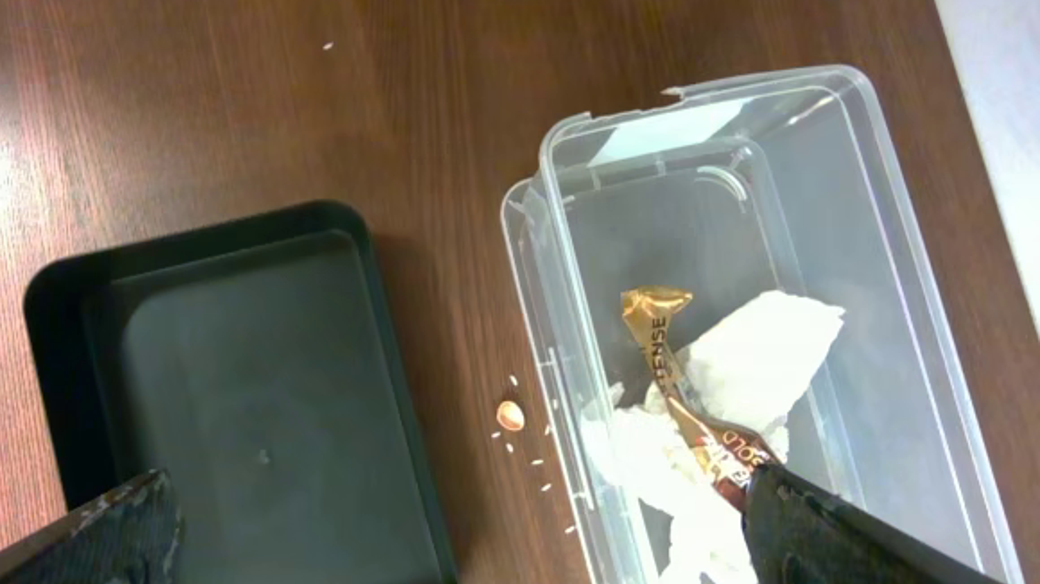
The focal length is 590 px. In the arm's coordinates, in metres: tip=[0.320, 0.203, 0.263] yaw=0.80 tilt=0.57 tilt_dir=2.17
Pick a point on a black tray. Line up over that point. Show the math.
Black tray: pixel (212, 335)
Spot straight below the gripper: (410, 393)
Gap right in the image ~ -0.119 m
Gap up in the image ~ 0.034 m
Image right, in the arm's axes = (cos(yaw), sin(yaw)) = (cos(0.80), sin(0.80)) = (0.697, 0.717)
Image up, in the arm's axes = (-sin(yaw), cos(yaw)) = (-0.717, 0.697)
Move = gap right * image right + gap up * image up = -0.119 * (0.697, 0.717) + 0.034 * (-0.717, 0.697) = (-0.107, -0.062) m
Target = tip + move = (0.320, 0.203) + (-0.107, -0.062) = (0.213, 0.141) m
Distance to move = sqrt((-0.107)**2 + (-0.062)**2) = 0.124 m
Lined up already (within 0.02 m)? 0.124 >= 0.02, so no
